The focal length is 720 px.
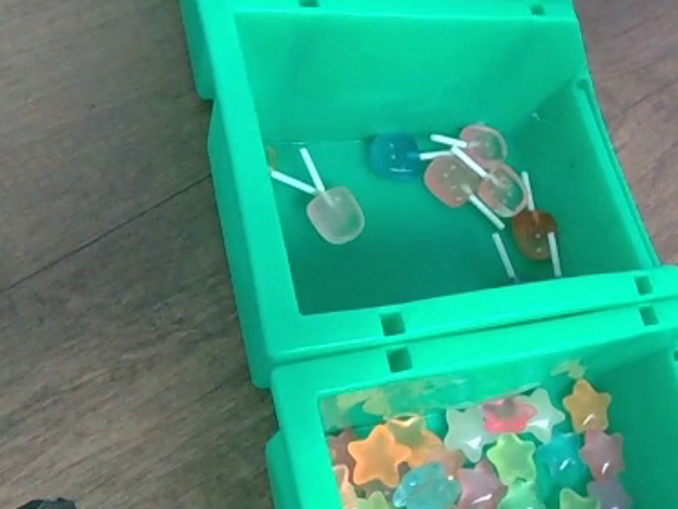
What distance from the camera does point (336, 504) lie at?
0.569ft

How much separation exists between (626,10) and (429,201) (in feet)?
0.652

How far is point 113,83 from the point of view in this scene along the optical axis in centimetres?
29.6

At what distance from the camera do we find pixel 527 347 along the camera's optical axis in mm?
207

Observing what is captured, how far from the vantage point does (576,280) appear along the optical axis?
0.216 metres

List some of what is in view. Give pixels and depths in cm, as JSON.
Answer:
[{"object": "green bin", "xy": [451, 325], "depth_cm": 20.0}]

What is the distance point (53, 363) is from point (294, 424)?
0.108 m

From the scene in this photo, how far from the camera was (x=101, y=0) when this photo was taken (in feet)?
1.015

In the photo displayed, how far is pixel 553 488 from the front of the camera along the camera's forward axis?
0.886 ft

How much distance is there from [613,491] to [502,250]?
10.8cm

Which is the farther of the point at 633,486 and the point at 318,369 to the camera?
the point at 633,486

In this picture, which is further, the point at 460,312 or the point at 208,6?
the point at 208,6

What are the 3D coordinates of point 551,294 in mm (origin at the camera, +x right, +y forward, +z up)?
(65, 212, -12)

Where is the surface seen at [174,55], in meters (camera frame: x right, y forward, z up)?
(-0.068, 0.308, 0.082)

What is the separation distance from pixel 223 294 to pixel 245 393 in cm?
3.8

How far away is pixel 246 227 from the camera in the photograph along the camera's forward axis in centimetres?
19.6

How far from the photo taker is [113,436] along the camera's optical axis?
9.55 inches

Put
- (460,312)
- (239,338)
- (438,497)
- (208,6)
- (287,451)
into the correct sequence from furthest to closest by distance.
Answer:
(239,338) → (438,497) → (208,6) → (460,312) → (287,451)
